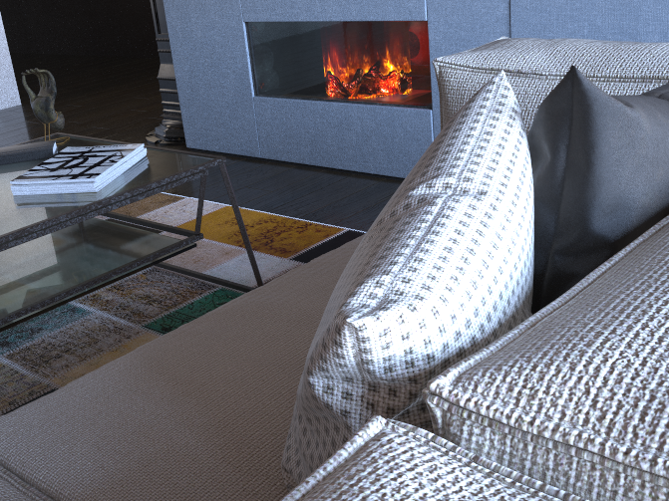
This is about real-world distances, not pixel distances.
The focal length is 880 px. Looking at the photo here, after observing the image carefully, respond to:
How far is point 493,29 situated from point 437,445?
95.7 inches

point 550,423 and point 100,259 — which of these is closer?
point 550,423

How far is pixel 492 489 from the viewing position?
499mm

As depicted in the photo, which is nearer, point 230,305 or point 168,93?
point 230,305

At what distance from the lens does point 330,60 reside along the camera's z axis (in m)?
3.29

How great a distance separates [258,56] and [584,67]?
6.88 ft

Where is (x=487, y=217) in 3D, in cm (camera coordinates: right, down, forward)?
(13, -3, 78)

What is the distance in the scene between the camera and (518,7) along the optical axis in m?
2.71

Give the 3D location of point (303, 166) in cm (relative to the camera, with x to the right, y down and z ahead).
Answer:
(-13, -34, 356)

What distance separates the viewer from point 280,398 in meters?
1.09

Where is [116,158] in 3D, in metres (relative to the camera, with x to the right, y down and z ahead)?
(-0.54, -0.23, 2.16)

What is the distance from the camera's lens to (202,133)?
153 inches

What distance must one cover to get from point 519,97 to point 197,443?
0.96 m

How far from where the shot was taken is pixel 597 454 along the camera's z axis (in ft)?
1.73

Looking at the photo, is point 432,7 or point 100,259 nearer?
point 100,259

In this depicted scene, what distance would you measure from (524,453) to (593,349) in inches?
3.4

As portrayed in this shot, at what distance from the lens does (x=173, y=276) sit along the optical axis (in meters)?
2.56

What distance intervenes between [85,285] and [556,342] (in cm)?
156

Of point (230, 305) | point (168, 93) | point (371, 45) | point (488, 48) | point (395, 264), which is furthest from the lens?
point (168, 93)

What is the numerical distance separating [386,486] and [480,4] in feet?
8.22

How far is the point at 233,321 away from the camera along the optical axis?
1348 mm

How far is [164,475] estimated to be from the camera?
0.98 meters

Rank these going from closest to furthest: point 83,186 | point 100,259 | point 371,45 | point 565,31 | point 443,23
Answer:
point 83,186
point 100,259
point 565,31
point 443,23
point 371,45
